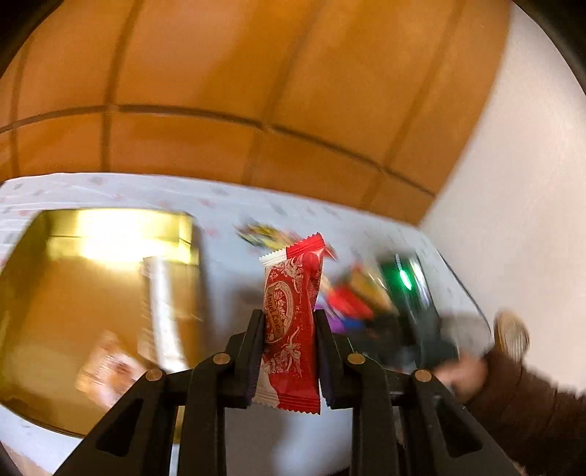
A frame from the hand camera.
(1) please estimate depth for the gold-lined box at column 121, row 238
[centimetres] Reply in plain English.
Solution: The estimated depth of the gold-lined box at column 121, row 238 from the camera is 26.1 cm.
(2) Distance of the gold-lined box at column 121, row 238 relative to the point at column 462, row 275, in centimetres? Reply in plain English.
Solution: distance from the point at column 462, row 275 to the gold-lined box at column 121, row 238 is roughly 100.5 cm
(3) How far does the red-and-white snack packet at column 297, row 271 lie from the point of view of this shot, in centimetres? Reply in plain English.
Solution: From where the picture was taken, the red-and-white snack packet at column 297, row 271 is about 11.3 cm away.
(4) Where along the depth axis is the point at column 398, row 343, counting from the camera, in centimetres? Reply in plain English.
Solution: From the lens, the point at column 398, row 343 is about 17.5 cm away.
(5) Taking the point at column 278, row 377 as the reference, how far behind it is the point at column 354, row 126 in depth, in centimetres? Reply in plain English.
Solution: Behind the point at column 278, row 377, at a greater camera distance, sits the point at column 354, row 126, by 39.9 cm.
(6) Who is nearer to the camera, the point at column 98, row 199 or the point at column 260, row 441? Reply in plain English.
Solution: Of the point at column 260, row 441 and the point at column 98, row 199, the one nearer the lens is the point at column 260, row 441.
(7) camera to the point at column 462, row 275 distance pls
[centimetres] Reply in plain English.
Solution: The distance between the lens and the point at column 462, row 275 is 67.2 cm.
